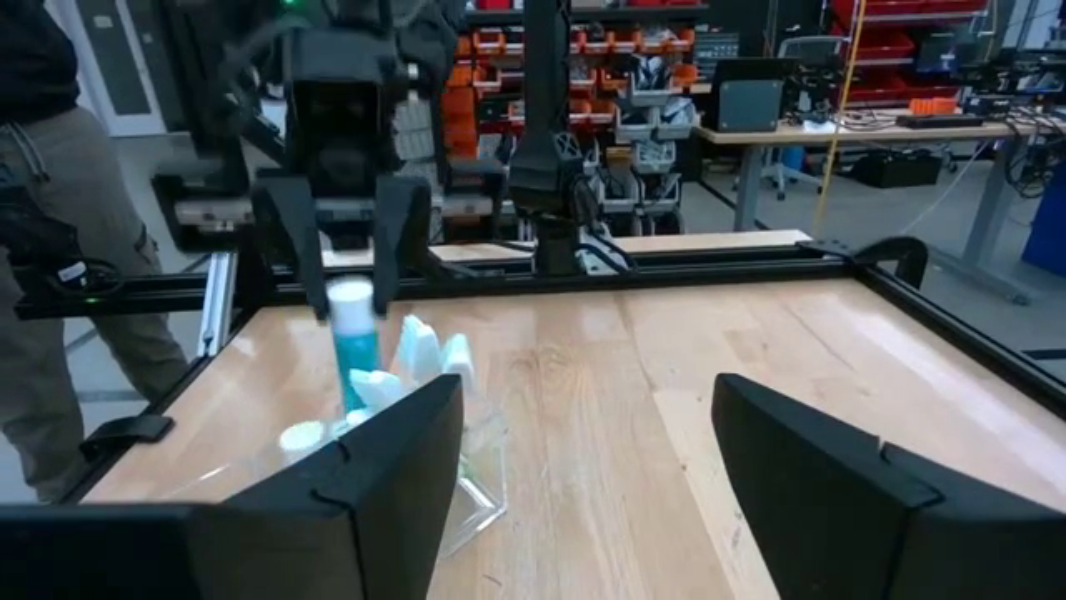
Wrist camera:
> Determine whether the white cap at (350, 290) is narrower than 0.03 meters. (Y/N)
Y
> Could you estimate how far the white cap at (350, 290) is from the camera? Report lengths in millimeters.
250
